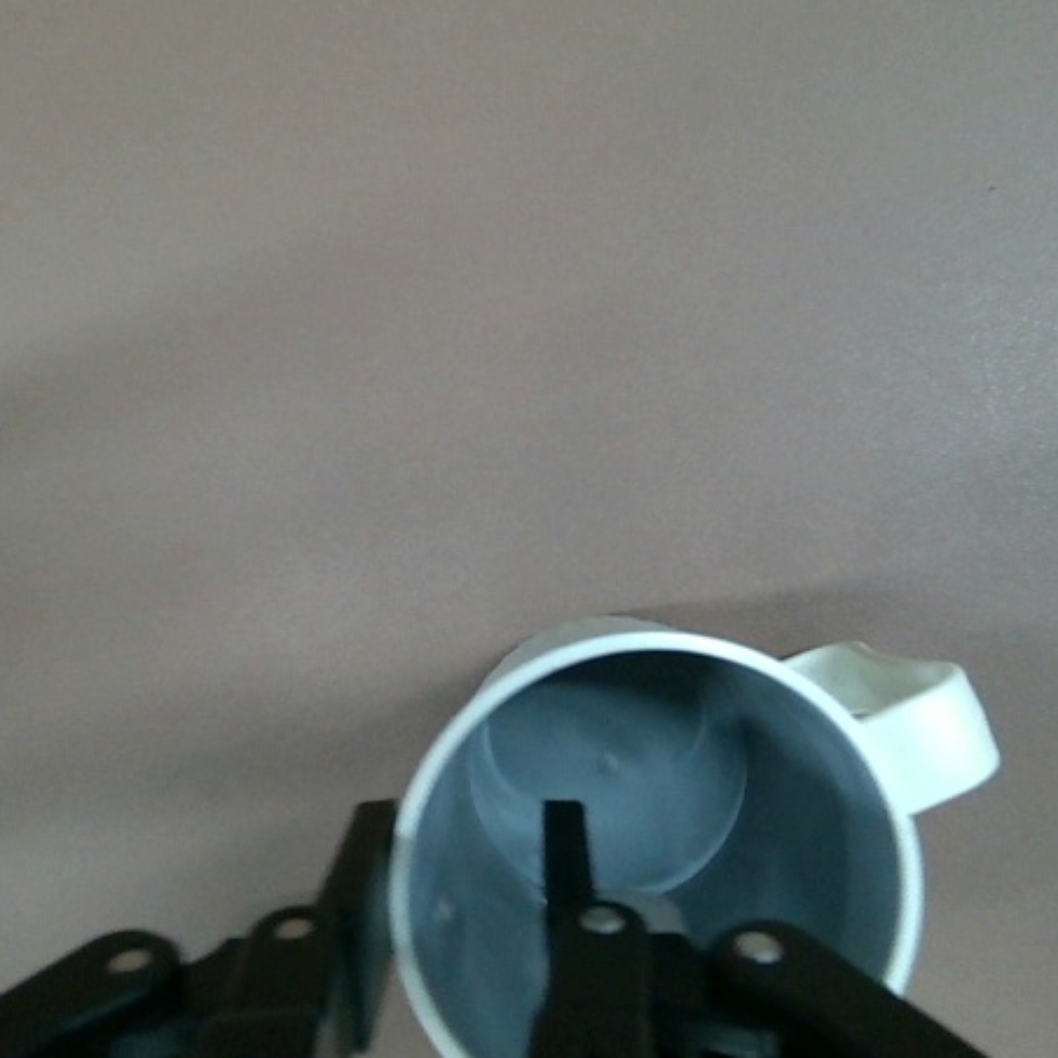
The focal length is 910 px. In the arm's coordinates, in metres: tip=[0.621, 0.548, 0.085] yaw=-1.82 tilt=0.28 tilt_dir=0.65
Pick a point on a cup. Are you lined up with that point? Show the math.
Cup: at (747, 785)
Going straight down, the gripper lands at: (538, 774)
Gap right in the image ~ 0.051 m
Gap up in the image ~ -0.001 m
Image right, in the arm's axes = (cos(yaw), sin(yaw)) = (cos(-1.82), sin(-1.82)) = (-0.247, -0.969)
Image up, in the arm's axes = (-sin(yaw), cos(yaw)) = (0.969, -0.247)
Move = gap right * image right + gap up * image up = 0.051 * (-0.247, -0.969) + (-0.001) * (0.969, -0.247) = (-0.014, -0.049) m
Goal = tip + move = (0.621, 0.548) + (-0.014, -0.049) = (0.607, 0.499) m
Distance to move = sqrt((-0.014)**2 + (-0.049)**2) = 0.051 m
Lined up (within 0.02 m)? 0.051 >= 0.02, so no
